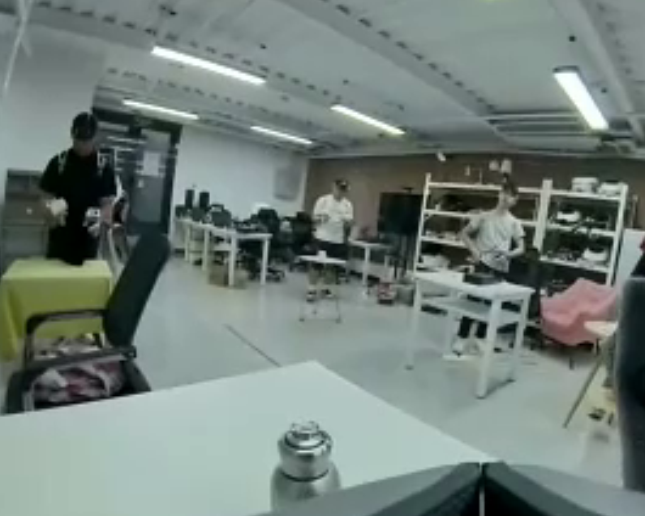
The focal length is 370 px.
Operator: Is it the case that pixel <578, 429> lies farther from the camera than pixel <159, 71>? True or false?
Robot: False
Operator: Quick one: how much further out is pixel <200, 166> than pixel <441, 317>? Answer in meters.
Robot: 1.52 metres
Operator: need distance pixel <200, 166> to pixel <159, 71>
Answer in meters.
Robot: 1.49 metres
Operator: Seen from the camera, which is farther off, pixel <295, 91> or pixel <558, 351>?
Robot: Pixel <295, 91>
